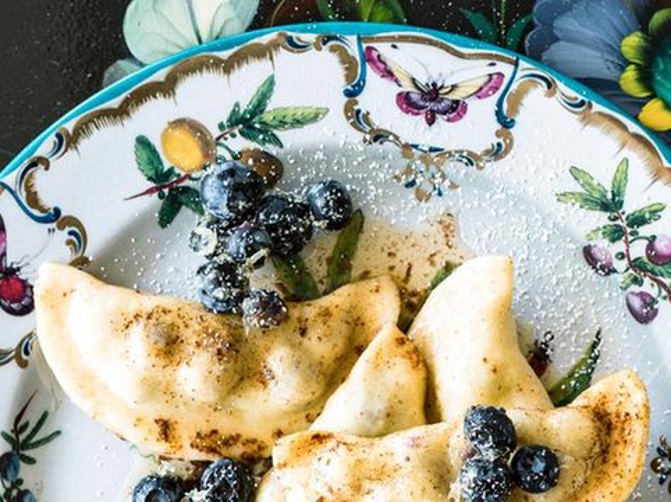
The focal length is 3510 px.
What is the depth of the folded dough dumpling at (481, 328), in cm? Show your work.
Edge pixels: (465, 261), (508, 411)
Actual span ~ 4.3 cm
Apparent span = sqrt((508 - 465)**2 + (411 - 261)**2) = 156 px
Distance = focal length * actual span / apparent span = 3510 * 4.3 / 156 = 96.8 cm
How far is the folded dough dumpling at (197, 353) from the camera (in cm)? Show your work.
Edge pixels: (35, 304), (399, 320)
Actual span ~ 10.1 cm
Apparent span = sqrt((399 - 35)**2 + (320 - 304)**2) = 364 px
Distance = focal length * actual span / apparent span = 3510 * 10.1 / 364 = 97.4 cm
